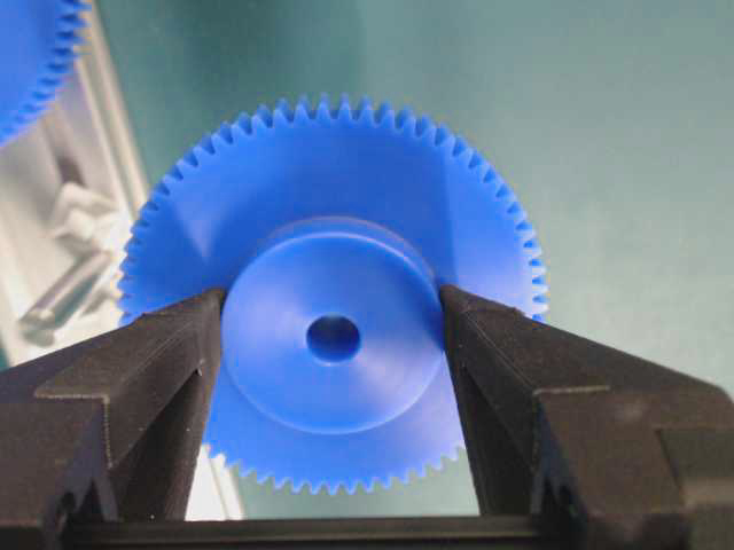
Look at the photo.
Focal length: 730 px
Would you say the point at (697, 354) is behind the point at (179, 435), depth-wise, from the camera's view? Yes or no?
yes
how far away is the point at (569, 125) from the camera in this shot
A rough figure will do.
27 centimeters
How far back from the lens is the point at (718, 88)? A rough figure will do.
26 centimeters
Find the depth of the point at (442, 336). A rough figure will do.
16 centimeters
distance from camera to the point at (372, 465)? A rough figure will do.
17 centimeters
